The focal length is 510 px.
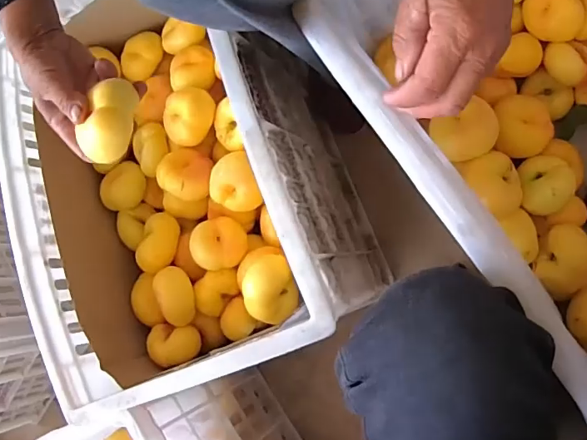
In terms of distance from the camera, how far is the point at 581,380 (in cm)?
31.9

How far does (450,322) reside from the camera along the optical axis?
0.27 metres

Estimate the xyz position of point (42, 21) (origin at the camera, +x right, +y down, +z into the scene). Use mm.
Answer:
(-262, -188, 438)

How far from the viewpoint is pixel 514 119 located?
541 millimetres

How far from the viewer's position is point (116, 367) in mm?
574

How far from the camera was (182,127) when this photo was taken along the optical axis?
2.081ft

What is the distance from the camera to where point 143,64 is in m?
0.69

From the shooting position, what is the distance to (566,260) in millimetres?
501

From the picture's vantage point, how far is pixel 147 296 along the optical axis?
0.65 metres

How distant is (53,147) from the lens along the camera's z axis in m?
0.64

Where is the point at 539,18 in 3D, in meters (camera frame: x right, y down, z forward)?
(0.270, -0.237, 0.504)

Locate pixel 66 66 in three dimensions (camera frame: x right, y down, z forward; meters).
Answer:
(-0.225, -0.140, 0.441)
